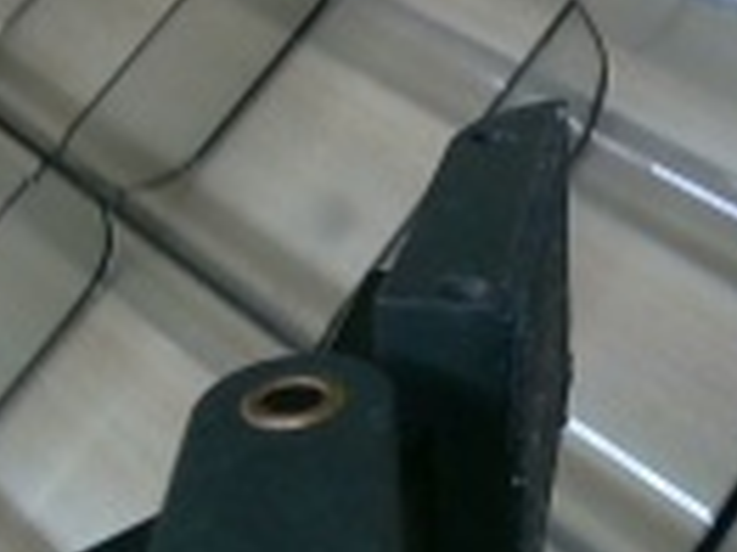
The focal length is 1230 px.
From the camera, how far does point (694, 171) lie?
17.4 cm

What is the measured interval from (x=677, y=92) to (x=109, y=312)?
0.097m

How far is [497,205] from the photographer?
8.3cm

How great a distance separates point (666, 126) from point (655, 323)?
3.1 centimetres

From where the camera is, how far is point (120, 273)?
0.703 ft

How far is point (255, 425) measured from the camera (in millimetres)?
71

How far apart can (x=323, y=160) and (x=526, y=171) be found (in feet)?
0.390

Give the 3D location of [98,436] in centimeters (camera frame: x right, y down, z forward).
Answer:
(-3.9, 2.4, 20.5)

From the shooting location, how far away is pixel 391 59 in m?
0.206

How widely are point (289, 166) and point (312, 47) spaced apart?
0.073 ft

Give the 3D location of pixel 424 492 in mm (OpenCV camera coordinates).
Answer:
(4, 13, 76)

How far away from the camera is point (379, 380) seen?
0.239 feet

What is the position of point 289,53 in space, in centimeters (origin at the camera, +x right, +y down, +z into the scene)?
(-1.3, -3.8, 21.6)

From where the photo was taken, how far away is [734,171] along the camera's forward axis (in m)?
0.171

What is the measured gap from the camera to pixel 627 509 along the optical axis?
16.2 cm

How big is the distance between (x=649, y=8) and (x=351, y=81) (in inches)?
2.04

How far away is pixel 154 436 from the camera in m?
0.200
